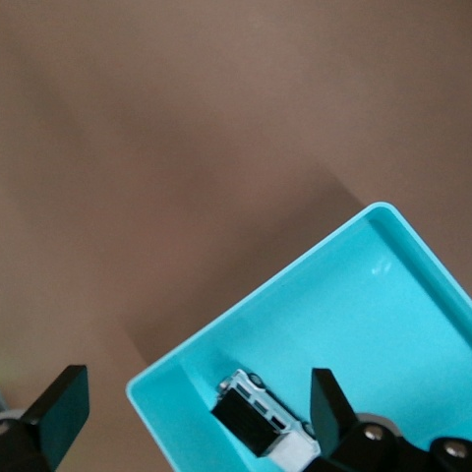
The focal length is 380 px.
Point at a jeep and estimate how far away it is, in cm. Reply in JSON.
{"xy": [265, 424], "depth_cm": 40.7}
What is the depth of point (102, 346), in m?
0.52
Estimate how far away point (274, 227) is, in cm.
44.2
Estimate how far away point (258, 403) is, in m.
0.41
